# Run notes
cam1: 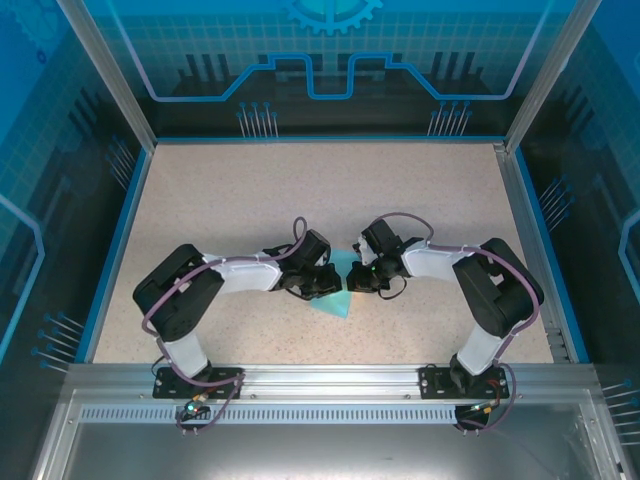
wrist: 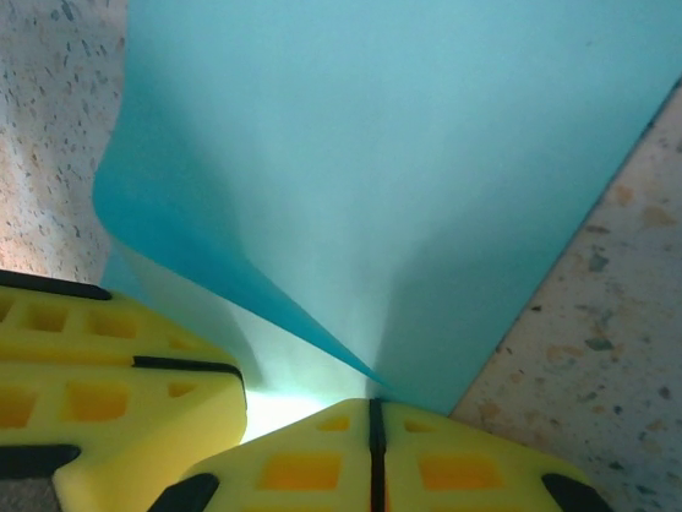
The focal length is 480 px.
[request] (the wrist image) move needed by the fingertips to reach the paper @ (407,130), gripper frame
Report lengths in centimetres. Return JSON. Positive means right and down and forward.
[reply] {"right_cm": 0.4, "down_cm": -5.6, "forward_cm": 0.3}
